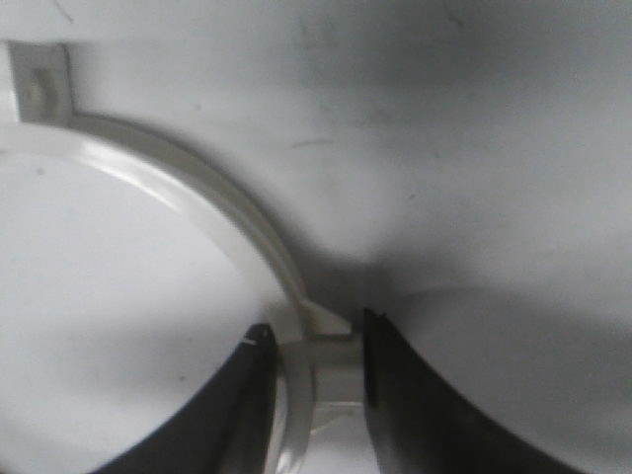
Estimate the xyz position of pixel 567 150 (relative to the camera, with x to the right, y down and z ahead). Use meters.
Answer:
(0.060, -0.018, 0.115)

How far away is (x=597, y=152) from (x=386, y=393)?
0.248 ft

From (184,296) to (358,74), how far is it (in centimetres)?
7.1

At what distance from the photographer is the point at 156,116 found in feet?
0.381

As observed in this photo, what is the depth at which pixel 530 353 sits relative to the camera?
0.422 feet

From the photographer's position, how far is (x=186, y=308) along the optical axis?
129mm

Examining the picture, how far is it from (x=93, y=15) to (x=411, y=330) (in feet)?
0.353

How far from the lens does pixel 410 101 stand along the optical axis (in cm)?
11.3

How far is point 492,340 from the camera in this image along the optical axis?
128mm

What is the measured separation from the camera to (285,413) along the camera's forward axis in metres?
0.111

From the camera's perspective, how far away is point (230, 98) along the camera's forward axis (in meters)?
0.115

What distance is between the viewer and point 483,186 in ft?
0.387

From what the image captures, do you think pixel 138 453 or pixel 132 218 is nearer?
pixel 138 453

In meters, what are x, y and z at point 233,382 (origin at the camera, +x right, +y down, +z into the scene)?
(-0.014, 0.028, 0.086)

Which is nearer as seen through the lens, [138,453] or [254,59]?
[138,453]

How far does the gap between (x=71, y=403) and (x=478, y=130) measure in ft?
0.429

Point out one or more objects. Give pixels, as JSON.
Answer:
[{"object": "band", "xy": [198, 193]}]

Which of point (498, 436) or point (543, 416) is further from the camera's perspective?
point (543, 416)
